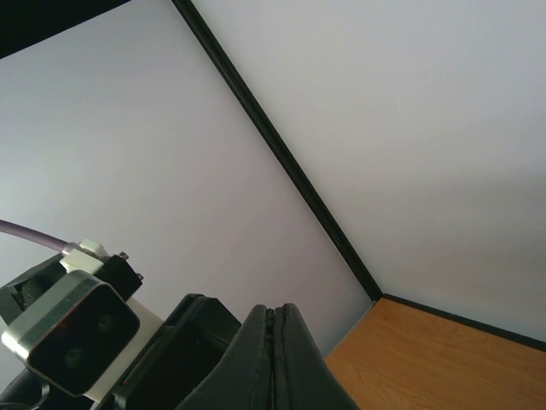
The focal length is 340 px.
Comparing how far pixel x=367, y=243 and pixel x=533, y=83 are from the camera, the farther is pixel x=367, y=243.
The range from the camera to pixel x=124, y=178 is 70 centimeters.
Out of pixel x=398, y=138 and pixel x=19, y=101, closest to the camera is pixel x=398, y=138.
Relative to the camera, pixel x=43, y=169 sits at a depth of 64 centimeters.
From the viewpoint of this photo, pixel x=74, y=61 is 66 centimeters away.
